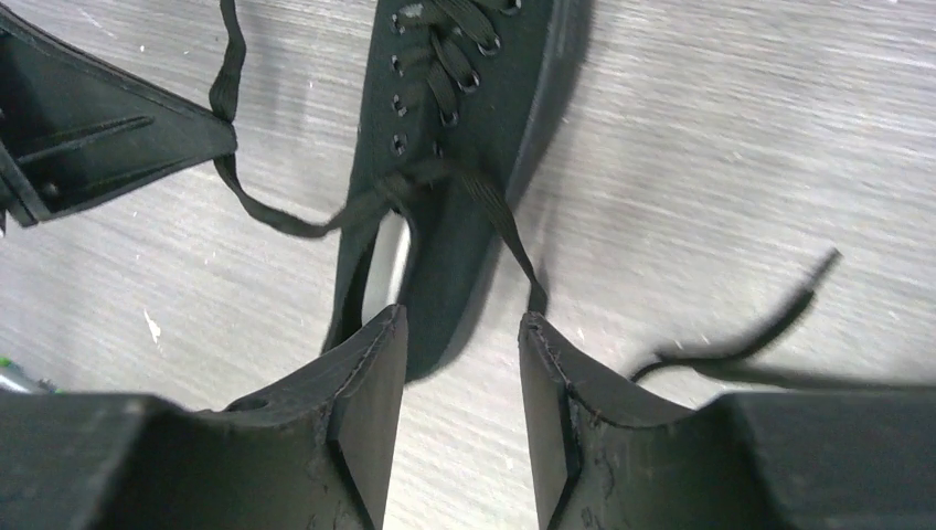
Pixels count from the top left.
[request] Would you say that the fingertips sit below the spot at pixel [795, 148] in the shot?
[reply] yes
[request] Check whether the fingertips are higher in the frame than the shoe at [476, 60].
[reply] no
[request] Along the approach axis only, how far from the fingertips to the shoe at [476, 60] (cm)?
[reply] 10.1
